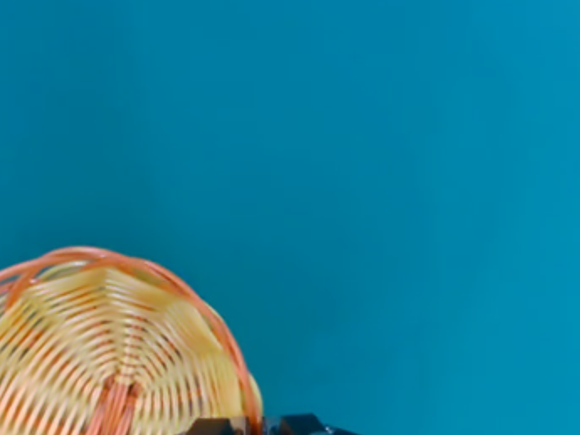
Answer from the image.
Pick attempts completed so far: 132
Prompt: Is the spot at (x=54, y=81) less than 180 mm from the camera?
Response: No

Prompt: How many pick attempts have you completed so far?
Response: 132 pick attempts

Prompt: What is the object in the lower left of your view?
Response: It is a woven wicker basket.

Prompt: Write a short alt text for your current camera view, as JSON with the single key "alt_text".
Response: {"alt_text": "A round woven basket with an orange rim on a plain blue surface"}

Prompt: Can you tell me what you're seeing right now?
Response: I see part of a pale yellow and orange woven basket on a plain blue surface, with dark gripper-like parts at the bottom edge.

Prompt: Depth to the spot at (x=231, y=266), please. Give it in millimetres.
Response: 326 mm

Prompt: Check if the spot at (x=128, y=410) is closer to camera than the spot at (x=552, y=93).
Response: Yes

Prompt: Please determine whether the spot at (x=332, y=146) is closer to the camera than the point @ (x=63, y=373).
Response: No

